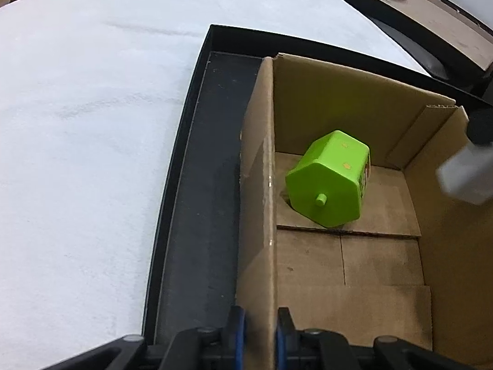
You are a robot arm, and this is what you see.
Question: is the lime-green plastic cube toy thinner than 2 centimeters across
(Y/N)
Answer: N

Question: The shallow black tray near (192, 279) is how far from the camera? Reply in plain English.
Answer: The depth is 21.9 centimeters.

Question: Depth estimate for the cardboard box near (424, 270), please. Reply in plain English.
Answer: 24.6 centimeters, roughly.

